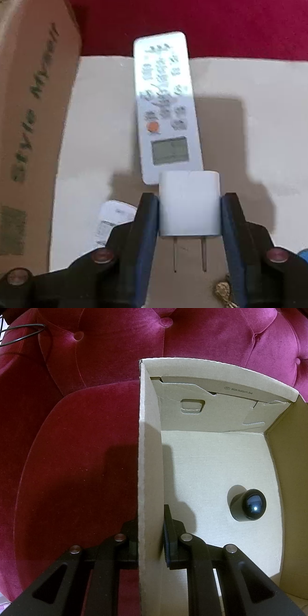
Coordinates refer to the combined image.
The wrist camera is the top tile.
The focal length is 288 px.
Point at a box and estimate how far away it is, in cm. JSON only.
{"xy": [27, 130], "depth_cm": 17.6}
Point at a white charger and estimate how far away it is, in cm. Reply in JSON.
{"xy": [189, 207], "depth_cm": 11.3}
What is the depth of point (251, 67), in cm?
25.8
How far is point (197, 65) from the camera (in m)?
0.262
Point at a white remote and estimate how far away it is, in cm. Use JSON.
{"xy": [166, 102], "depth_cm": 23.3}
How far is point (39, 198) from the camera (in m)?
0.193
